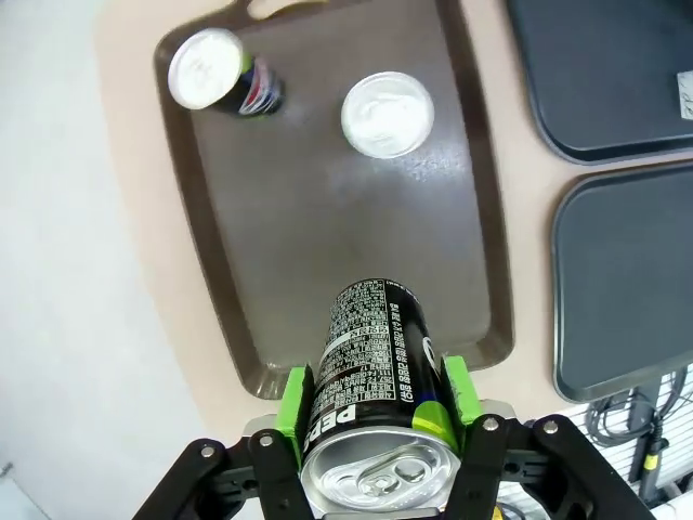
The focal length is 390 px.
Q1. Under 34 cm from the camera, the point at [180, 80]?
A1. Yes

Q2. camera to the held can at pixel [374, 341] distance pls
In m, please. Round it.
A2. 0.13 m

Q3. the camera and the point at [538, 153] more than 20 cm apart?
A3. Yes

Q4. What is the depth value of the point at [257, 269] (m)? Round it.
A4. 0.38 m

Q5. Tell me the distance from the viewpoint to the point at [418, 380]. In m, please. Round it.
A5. 0.11 m

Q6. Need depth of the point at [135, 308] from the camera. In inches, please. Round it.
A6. 16 in

